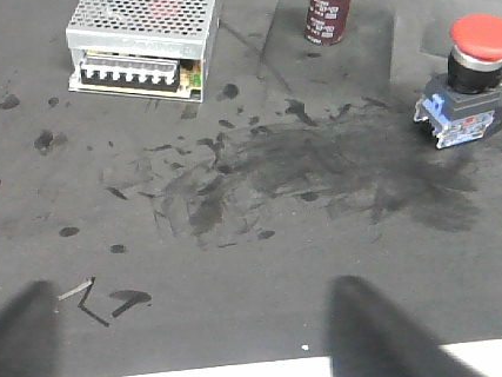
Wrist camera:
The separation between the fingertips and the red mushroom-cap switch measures 28 cm.
